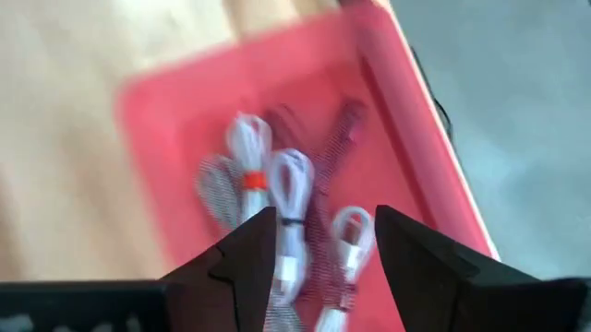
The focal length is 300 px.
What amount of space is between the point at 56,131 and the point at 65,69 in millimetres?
52

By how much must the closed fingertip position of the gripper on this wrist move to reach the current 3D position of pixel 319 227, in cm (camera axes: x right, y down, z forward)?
(0.5, 2.8, 12.2)

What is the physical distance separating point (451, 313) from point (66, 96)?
0.992 feet

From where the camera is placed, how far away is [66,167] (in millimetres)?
240

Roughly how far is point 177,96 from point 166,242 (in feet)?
0.39

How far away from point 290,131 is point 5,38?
9.81 inches

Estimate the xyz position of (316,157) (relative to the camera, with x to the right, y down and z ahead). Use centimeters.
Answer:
(1.4, -0.8, 24.5)

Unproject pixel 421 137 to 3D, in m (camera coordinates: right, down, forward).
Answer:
(0.094, -0.023, 0.231)

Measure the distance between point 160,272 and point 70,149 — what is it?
0.12 m

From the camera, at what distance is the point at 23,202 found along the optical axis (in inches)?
9.31

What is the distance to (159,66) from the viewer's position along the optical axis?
25.0 cm

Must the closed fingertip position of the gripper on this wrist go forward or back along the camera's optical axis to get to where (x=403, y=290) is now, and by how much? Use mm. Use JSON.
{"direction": "back", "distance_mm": 26}

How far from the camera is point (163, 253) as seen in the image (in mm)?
238

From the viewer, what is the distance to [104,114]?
0.24m

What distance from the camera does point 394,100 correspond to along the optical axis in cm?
24.7

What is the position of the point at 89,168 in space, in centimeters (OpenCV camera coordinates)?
(-17.0, 0.1, 24.1)

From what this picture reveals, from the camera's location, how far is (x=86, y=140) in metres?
0.24

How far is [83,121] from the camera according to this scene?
24.4 cm

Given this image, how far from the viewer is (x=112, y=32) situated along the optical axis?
25.1 cm

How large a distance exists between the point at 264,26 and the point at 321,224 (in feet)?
0.57

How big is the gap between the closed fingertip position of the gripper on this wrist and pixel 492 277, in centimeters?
5.8

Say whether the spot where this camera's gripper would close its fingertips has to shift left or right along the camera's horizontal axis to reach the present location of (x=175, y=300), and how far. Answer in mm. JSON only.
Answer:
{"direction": "left", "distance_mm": 26}
